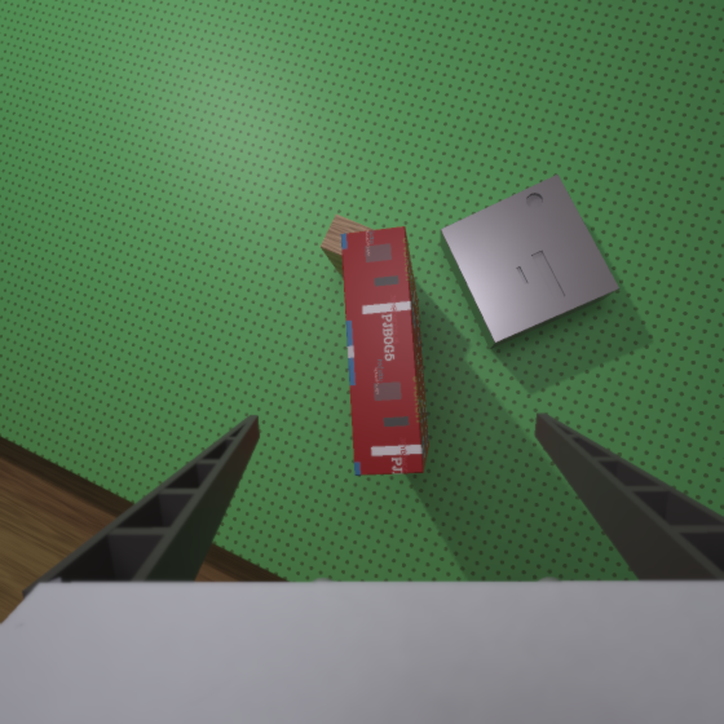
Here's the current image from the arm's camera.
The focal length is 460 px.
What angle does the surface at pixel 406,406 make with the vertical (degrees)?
approximately 90 deg
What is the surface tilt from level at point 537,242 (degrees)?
approximately 0 deg
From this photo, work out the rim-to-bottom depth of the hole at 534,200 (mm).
approximately 5 mm
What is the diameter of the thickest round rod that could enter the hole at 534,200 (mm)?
approximately 18 mm
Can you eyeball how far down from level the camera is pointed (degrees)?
approximately 79 deg
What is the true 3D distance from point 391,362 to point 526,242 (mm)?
approximately 279 mm
